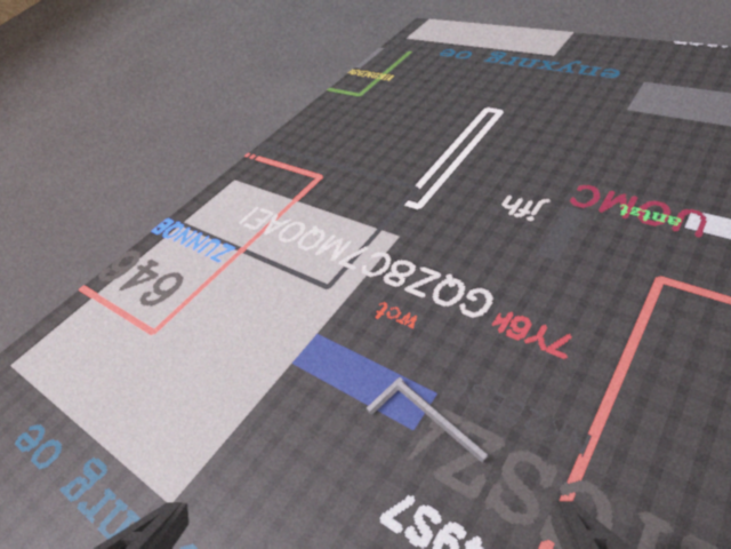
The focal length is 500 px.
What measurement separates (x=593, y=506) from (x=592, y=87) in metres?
0.219

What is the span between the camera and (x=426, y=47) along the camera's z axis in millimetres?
337

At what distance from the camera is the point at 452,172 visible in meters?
0.241

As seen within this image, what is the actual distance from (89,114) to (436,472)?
35.6 centimetres

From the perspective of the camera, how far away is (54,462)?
7.19 inches

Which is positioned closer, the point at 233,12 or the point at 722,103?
the point at 722,103

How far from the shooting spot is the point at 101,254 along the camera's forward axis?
10.20 inches

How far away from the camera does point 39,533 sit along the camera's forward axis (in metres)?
0.166

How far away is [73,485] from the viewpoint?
0.573 feet

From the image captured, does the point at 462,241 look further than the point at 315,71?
No

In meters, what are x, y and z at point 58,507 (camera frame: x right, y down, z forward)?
(-0.097, 0.074, 0.171)

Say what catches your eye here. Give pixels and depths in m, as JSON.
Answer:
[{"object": "hex key", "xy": [432, 414], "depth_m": 0.157}]

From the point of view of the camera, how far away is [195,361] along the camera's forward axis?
19.8 cm

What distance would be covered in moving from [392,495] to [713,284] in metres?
0.131

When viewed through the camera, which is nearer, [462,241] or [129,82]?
[462,241]

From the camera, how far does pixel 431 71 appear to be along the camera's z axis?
1.028ft

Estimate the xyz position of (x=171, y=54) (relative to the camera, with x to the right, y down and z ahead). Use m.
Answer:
(-0.155, -0.178, 0.424)

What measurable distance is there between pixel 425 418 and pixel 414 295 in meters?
0.051
